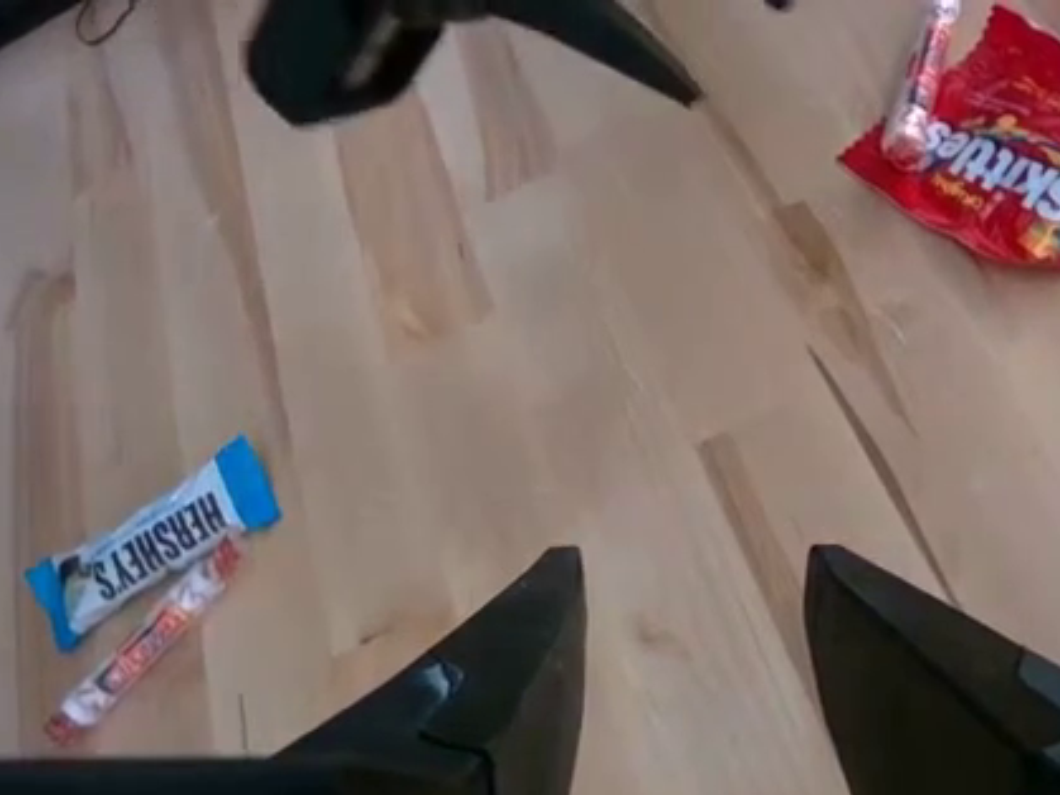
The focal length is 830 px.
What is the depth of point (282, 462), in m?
0.292
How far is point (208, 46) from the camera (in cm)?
40.2
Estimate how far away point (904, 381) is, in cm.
23.8
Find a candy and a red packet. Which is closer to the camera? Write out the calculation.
Candy: at (82, 581), depth ~ 28.1 cm
Red packet: at (1028, 186), depth ~ 23.9 cm
Comparison: 23.9 < 28.1
Answer: red packet
